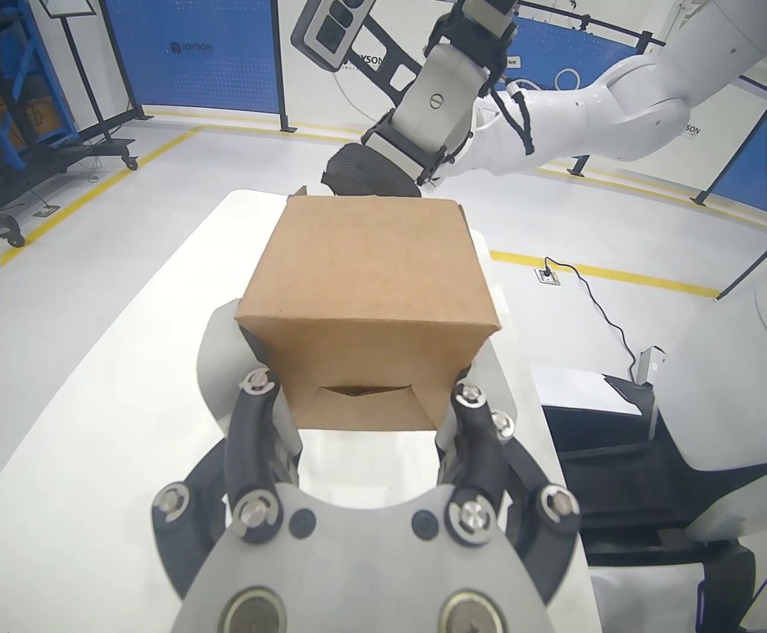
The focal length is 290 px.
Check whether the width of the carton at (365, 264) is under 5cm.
no
